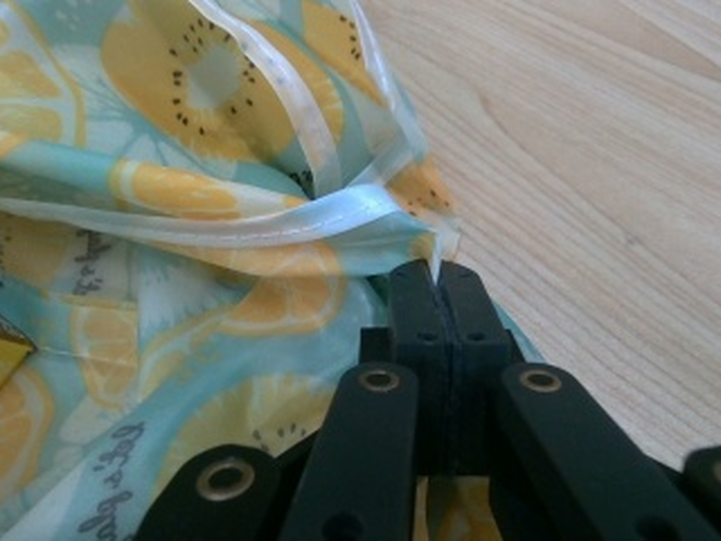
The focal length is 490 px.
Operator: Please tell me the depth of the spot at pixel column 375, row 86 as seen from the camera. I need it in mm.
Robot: about 121 millimetres
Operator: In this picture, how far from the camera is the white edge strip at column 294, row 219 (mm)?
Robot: about 98 millimetres
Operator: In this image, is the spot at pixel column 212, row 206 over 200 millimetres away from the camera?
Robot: no
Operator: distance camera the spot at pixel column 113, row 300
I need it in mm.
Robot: about 110 millimetres
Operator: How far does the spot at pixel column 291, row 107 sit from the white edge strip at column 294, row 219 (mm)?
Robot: about 27 millimetres
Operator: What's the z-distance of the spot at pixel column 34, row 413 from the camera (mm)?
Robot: about 98 millimetres
